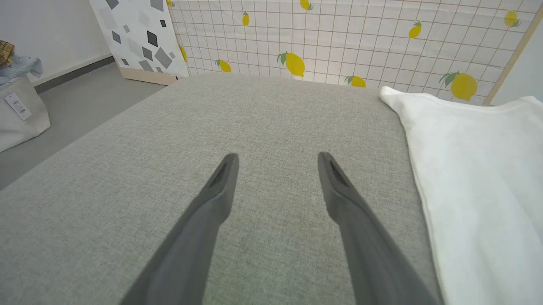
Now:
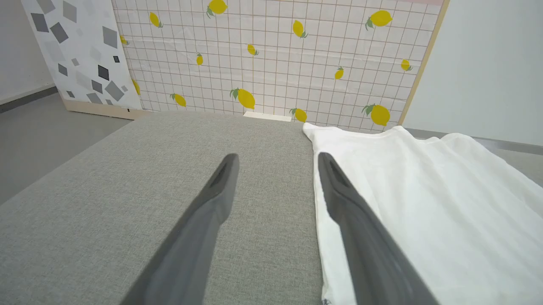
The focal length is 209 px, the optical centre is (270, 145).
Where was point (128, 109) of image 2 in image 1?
[176, 77]
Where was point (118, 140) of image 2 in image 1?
[154, 103]
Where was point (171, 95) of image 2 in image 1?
[216, 61]
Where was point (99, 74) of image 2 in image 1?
[148, 41]
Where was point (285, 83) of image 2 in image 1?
[343, 44]
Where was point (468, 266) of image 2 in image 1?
out of view
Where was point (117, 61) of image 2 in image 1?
[164, 25]
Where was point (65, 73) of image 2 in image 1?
[119, 41]
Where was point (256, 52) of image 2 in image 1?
[310, 6]
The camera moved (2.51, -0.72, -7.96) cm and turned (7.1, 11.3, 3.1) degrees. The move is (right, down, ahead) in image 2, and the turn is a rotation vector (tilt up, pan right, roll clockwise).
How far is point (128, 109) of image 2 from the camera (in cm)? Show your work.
Match in image 1: (176, 77)
Lens distortion: small
Corrected for the turn = (176, 77) rotated by (-7.1, -11.3, -3.1) degrees = (122, 105)
Disparity in x = 122 - 128 = -6 px, too small to triangulate
Depth by eye ≈ 115.2 cm
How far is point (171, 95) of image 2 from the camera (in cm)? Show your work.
Match in image 1: (216, 61)
Lens distortion: small
Corrected for the turn = (216, 61) rotated by (-7.1, -11.3, -3.1) degrees = (168, 89)
Disparity in y = 89 - 95 = -6 px, too small to triangulate
Depth by eye ≈ 104.9 cm
